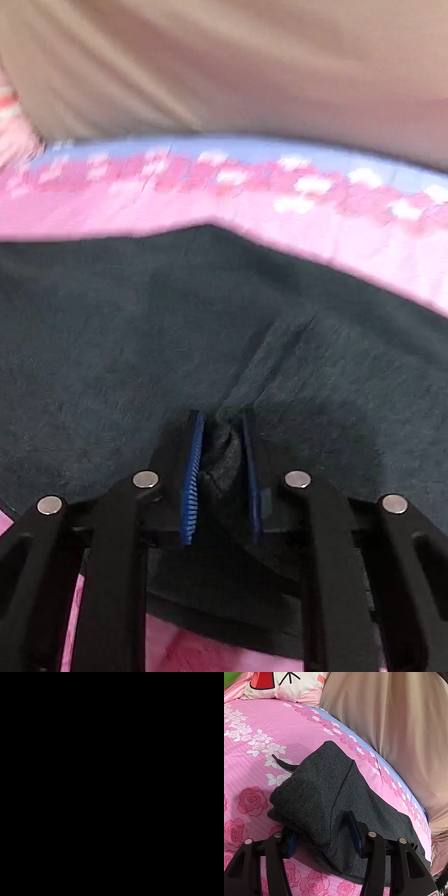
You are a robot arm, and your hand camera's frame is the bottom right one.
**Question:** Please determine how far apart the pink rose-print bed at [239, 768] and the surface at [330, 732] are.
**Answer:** 28.7 centimetres

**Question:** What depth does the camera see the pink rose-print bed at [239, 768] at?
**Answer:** 9.8 centimetres

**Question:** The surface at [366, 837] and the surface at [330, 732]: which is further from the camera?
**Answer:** the surface at [330, 732]

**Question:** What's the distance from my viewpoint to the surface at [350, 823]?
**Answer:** 10.6 centimetres

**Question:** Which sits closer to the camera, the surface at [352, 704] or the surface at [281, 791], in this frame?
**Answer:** the surface at [281, 791]

